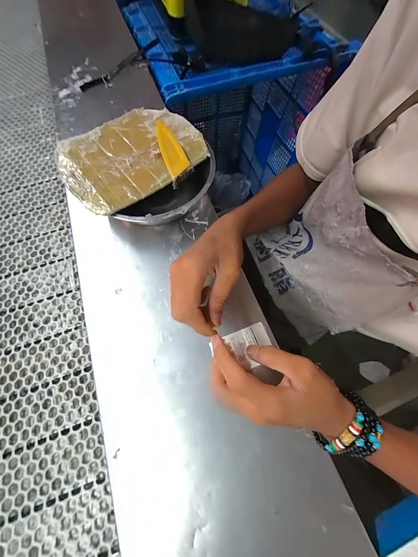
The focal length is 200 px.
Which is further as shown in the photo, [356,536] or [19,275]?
[19,275]

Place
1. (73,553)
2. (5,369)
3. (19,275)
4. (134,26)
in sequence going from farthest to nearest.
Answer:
(134,26) > (19,275) > (5,369) > (73,553)

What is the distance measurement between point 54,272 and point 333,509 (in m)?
0.496

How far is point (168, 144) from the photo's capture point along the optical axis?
306mm

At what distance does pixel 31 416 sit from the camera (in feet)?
0.880

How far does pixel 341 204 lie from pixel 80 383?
40.6 cm

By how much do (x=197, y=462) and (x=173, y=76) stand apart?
2.638 feet

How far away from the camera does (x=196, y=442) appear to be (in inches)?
9.14

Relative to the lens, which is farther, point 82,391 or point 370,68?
point 82,391

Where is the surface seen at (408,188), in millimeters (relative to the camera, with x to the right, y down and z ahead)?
(167, -76, 166)

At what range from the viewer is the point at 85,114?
0.454 metres

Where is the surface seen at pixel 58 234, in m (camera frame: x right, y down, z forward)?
(-0.282, -0.083, 0.369)

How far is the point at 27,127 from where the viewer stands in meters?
0.467

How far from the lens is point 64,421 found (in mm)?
266

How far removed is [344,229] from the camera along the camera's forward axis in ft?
0.711

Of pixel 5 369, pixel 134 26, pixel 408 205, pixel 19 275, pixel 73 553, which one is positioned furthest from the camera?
pixel 134 26

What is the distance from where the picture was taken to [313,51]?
0.539m

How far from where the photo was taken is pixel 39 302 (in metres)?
0.324

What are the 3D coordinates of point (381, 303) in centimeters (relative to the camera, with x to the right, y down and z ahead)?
(16.0, 2.4, 18.3)

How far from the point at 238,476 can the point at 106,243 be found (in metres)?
0.352

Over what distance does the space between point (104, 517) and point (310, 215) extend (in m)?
0.463

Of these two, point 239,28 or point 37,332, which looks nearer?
point 37,332

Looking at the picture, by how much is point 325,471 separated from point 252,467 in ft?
0.270
